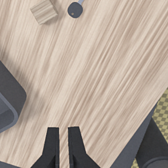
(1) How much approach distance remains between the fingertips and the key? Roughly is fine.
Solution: around 0.26 metres
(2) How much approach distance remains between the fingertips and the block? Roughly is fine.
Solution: around 0.24 metres
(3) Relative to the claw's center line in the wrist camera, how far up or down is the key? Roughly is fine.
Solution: up by 0.05 metres
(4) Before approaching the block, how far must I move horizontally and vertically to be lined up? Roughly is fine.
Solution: left by 0.03 metres, up by 0.04 metres
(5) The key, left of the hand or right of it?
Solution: right
